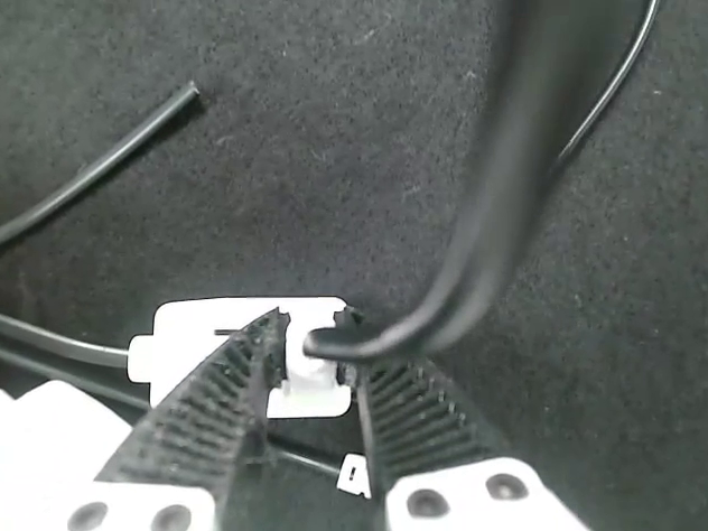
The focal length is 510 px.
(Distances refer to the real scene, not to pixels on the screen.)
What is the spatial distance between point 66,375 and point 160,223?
50 millimetres

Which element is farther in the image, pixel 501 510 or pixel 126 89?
pixel 126 89

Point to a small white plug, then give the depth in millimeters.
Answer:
(314, 379), 122 millimeters

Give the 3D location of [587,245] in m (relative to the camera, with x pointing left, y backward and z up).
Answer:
(-0.066, -0.146, 0.006)

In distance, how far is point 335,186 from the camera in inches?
5.68

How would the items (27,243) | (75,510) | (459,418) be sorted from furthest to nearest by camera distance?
1. (27,243)
2. (459,418)
3. (75,510)

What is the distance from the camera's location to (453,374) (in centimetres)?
14.5

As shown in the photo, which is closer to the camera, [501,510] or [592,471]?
[501,510]

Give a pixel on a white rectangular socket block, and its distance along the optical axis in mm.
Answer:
[197,331], 131 mm

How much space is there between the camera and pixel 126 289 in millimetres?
142

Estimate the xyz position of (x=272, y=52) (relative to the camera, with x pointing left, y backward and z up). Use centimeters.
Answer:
(2.3, -14.4, 6.1)

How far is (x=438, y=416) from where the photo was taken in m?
0.094

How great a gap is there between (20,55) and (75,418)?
10.2cm

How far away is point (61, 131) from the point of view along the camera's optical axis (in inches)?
5.61

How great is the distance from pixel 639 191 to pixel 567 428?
7.1cm

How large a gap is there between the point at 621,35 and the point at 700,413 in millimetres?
111

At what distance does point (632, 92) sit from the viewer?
0.147m

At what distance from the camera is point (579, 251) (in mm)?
146

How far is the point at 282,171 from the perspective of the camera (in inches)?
5.66
